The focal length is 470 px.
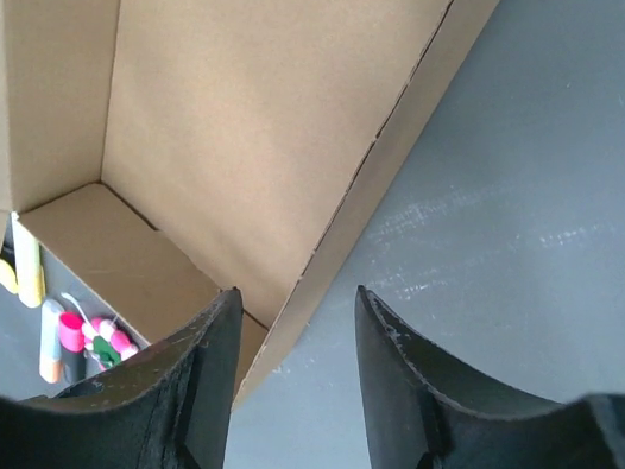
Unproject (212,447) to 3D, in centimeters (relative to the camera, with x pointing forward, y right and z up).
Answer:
(10.1, -2.2, -4.6)

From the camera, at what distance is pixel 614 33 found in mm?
150

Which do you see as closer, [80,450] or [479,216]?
[80,450]

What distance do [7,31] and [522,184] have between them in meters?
0.239

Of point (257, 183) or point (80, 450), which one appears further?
point (257, 183)

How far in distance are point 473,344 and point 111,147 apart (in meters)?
0.253

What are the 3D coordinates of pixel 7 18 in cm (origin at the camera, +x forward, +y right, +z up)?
(21.0, -13.9, 9.9)

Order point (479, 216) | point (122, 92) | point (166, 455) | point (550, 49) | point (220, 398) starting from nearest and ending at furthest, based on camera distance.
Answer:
point (166, 455), point (220, 398), point (550, 49), point (479, 216), point (122, 92)

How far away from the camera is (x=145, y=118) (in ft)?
0.917

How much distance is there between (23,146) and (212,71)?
119mm

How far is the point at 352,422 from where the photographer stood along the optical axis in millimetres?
294

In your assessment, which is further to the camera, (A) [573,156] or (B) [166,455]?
(A) [573,156]

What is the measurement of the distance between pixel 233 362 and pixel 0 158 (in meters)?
0.214

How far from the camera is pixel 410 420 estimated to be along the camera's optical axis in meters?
0.074

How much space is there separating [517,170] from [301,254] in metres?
0.120

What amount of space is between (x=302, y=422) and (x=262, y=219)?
152 millimetres

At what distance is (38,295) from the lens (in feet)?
1.444

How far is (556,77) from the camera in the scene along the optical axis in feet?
0.535

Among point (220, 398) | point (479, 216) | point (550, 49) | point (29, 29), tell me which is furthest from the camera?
point (29, 29)

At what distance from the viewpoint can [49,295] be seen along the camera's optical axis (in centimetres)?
45.2

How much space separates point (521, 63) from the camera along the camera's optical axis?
0.549 ft

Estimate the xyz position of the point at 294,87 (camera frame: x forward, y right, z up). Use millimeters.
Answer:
(218, -9, 69)

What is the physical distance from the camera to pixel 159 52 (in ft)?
0.830
